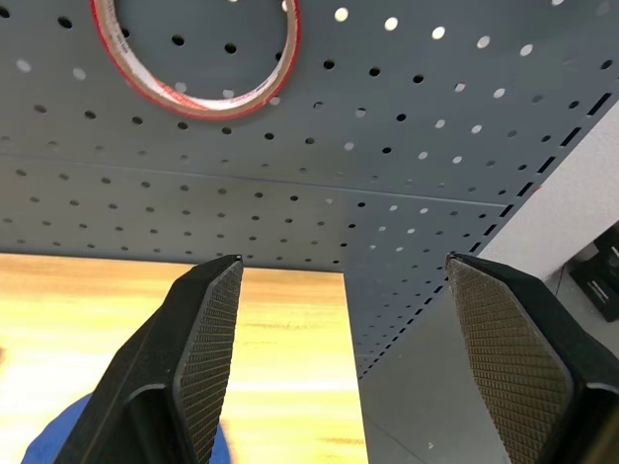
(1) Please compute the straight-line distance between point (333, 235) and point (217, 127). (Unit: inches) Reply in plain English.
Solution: About 5.1in.
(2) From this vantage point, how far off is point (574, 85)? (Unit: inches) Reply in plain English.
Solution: 8.1in, roughly.
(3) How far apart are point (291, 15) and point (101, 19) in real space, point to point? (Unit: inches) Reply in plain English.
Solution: Approximately 3.1in.
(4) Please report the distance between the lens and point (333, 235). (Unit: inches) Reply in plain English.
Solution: 12.0in from the camera.
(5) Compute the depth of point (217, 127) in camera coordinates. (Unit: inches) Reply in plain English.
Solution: That's 8.4in.
